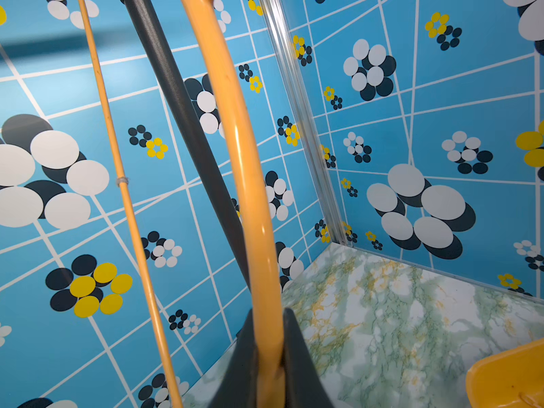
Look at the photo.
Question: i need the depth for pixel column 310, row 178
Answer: Close to 70.5 cm.

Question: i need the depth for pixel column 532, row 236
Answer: Close to 41.2 cm.

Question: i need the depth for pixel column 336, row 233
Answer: Close to 74.9 cm.

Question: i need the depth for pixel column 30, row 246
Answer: Close to 34.9 cm.

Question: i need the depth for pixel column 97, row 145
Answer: Close to 38.2 cm.

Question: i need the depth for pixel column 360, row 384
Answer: Close to 39.0 cm.

